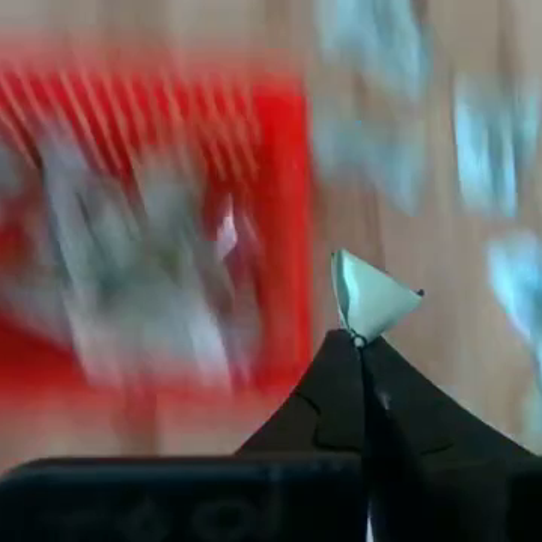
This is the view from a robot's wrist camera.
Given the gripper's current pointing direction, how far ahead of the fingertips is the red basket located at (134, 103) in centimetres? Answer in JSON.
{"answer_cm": 9.2}
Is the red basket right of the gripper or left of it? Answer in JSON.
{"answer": "left"}
